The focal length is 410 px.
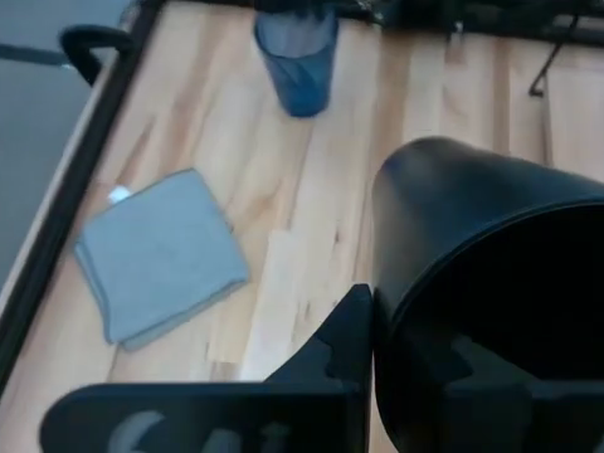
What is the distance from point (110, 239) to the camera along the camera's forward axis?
0.459 metres

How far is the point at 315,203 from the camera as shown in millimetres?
472

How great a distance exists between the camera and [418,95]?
517 mm

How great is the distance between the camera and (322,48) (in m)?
0.421

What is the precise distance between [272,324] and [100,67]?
43.2 cm

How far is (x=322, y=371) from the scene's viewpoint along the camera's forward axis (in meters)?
0.061

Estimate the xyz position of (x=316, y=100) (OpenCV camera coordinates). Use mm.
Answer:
(18, -151, 490)

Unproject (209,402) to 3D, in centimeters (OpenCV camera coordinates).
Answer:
(-0.8, 1.5, 3.6)

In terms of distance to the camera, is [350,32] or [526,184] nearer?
[526,184]

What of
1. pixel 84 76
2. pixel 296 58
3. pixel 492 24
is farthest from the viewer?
pixel 84 76

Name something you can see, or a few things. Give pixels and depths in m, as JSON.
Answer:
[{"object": "upright blue cup", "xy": [296, 59], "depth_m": 0.421}, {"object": "cloth", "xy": [162, 258], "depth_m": 0.443}, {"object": "black cup", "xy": [558, 290], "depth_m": 0.125}]

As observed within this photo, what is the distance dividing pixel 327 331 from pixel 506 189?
0.049 m

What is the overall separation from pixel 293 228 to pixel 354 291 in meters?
0.364

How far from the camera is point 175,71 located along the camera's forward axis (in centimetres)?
55.8

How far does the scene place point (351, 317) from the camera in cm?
8.2

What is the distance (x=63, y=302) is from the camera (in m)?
0.452

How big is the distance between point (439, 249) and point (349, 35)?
1.817 feet

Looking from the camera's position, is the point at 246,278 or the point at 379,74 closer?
the point at 246,278
